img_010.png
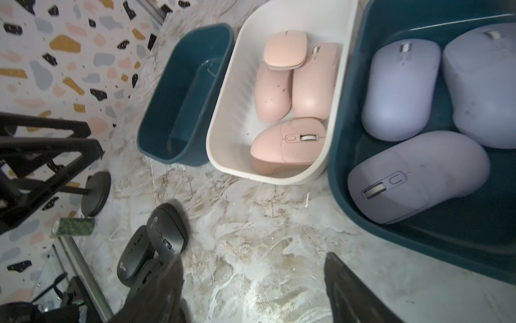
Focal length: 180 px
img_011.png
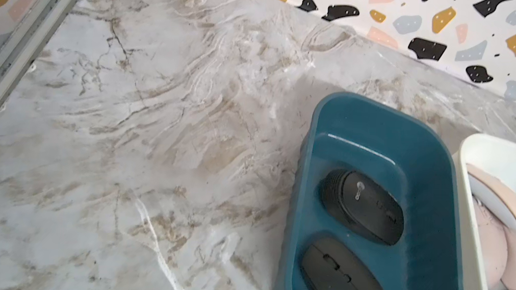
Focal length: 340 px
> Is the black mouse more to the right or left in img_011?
right
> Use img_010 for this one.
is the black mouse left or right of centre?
left
